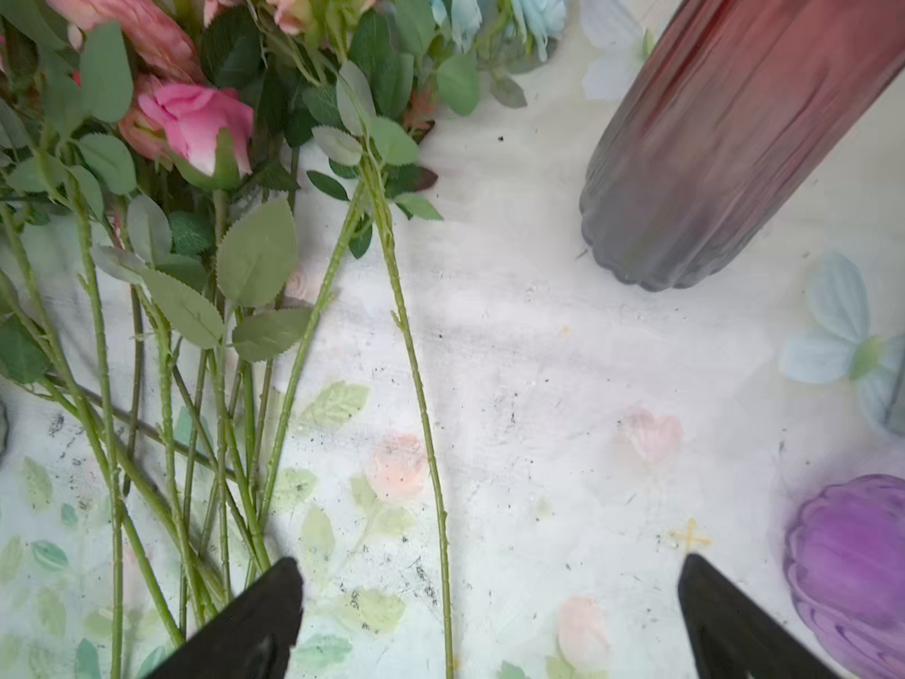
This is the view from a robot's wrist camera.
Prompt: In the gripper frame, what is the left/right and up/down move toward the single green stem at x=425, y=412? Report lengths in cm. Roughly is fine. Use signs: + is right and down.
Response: [-4, 6]

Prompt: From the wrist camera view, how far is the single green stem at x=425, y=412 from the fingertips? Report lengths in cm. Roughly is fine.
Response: 17

